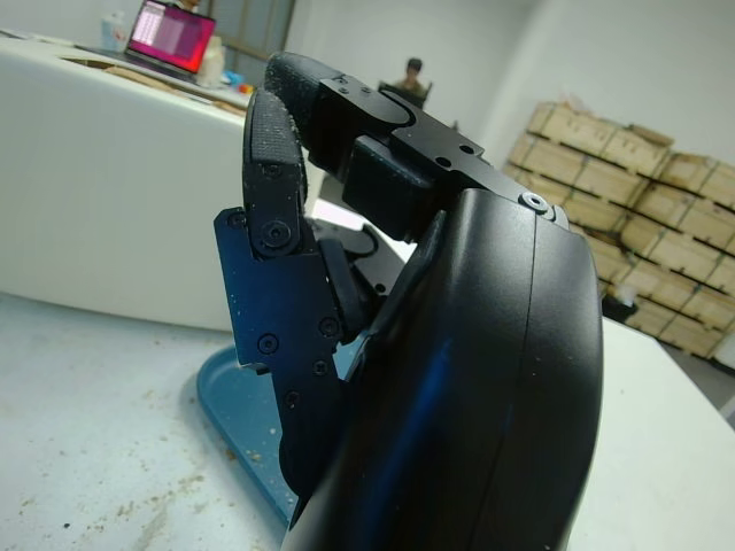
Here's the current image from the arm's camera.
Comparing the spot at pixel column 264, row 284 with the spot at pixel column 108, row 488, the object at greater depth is the spot at pixel column 108, row 488.
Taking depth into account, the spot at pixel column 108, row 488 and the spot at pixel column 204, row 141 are 7.4 inches apart.
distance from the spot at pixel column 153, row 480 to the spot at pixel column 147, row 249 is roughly 5.6 inches
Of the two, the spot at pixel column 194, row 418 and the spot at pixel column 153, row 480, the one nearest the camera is the spot at pixel column 153, row 480.
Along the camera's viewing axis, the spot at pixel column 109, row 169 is 7.9 inches out.
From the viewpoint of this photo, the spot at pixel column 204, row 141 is 7.9 inches away.
